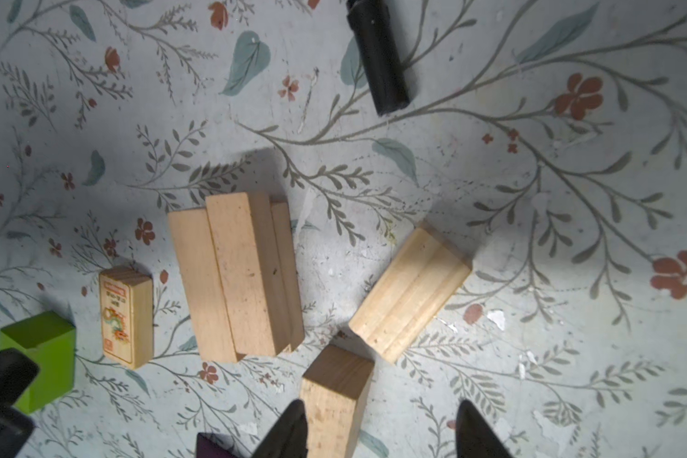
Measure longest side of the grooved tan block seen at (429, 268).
about 6.1 cm
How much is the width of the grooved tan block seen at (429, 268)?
about 2.9 cm
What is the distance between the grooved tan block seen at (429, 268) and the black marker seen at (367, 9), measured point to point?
about 9.9 cm
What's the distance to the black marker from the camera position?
about 11.9 cm
